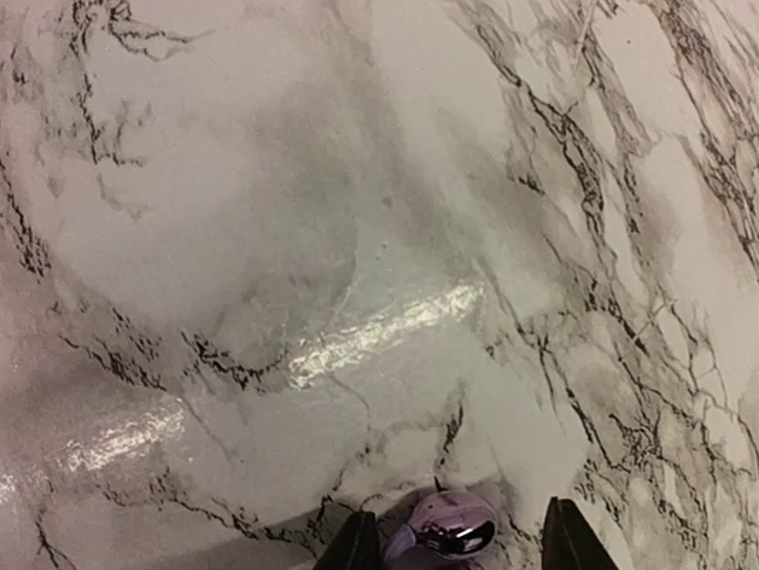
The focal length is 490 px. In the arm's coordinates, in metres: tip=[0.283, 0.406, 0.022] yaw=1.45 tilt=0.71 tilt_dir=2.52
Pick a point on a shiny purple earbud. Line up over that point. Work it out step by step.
Shiny purple earbud: pixel (452, 523)
Going straight down, the gripper lands at: (448, 533)
Gap right in the picture ≈ 0.000 m
Gap up in the picture ≈ 0.003 m
Picture right, in the arm's axes = (cos(yaw), sin(yaw)) = (cos(1.45), sin(1.45)) = (0.121, 0.993)
Picture up, in the arm's axes = (-sin(yaw), cos(yaw)) = (-0.993, 0.121)
Move = gap right × picture right + gap up × picture up = 0.000 × (0.121, 0.993) + 0.003 × (-0.993, 0.121) = (-0.003, 0.000) m
New position = tip + move = (0.283, 0.406) + (-0.003, 0.000) = (0.280, 0.406) m
Length of the move = √((-0.003)² + 0.000²) = 0.003 m
Lined up to begin with (within 0.02 m)? 0.003 < 0.02, so yes
